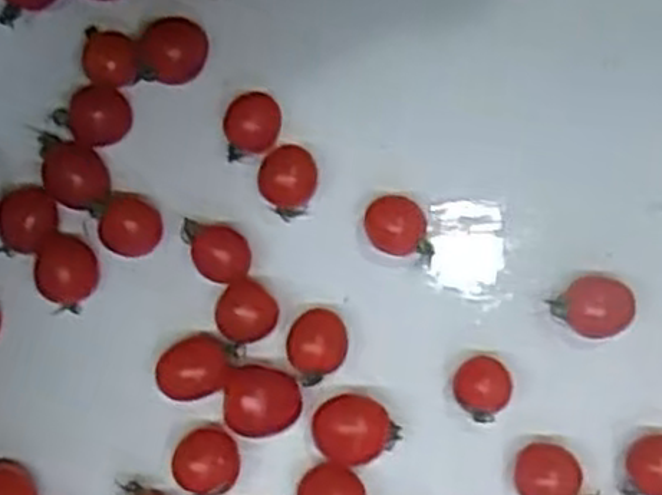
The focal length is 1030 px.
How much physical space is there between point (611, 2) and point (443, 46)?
8.4cm

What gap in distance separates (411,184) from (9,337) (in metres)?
0.19

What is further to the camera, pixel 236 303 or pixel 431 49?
pixel 431 49

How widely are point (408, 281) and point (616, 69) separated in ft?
0.46

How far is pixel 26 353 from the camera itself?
451mm

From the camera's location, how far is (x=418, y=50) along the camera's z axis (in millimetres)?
483

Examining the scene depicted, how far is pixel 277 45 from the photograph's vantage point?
484mm

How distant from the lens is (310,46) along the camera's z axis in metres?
0.48

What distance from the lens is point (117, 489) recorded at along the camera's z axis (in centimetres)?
43.2

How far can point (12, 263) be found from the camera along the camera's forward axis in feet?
1.49

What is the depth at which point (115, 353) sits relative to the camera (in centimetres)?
44.9

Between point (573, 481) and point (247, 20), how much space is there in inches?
9.97

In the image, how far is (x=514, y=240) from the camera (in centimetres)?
46.5

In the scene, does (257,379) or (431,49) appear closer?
(257,379)

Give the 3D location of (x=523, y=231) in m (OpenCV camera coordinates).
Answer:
(0.087, -0.007, 0.466)

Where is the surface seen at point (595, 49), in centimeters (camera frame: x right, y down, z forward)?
(12.4, -9.3, 48.4)

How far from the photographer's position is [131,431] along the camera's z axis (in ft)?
1.45

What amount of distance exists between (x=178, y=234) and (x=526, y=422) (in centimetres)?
17.3

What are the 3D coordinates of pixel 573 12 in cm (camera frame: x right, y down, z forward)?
(11.5, -11.1, 48.9)

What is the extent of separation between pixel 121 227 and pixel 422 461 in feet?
0.54
